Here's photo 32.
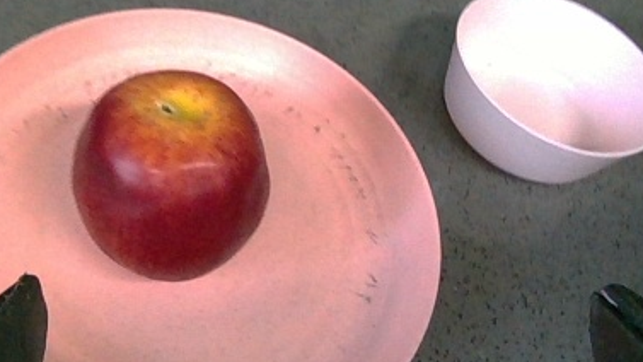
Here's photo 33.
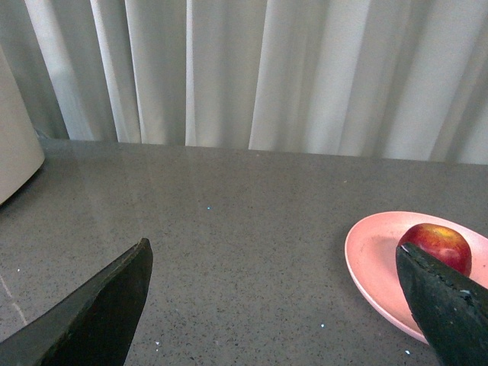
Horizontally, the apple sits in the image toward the right.
